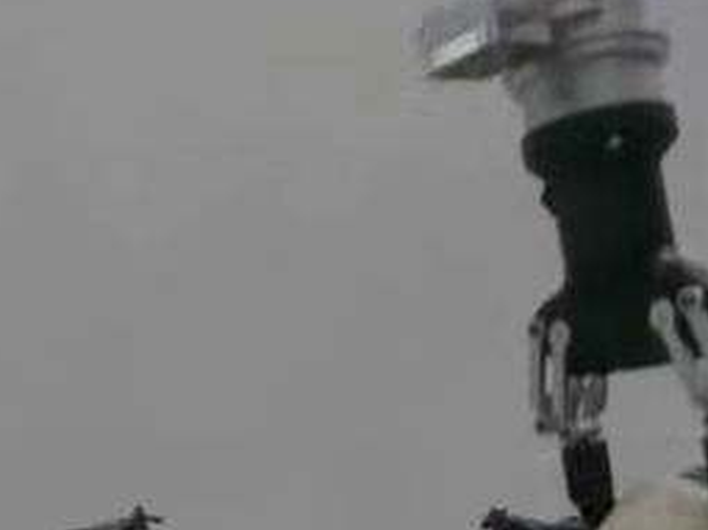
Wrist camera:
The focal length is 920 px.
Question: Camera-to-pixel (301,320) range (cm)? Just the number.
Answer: 73.9

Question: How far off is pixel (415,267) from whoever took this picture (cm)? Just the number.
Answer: 77.1

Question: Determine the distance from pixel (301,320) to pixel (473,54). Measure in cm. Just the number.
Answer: 37.8

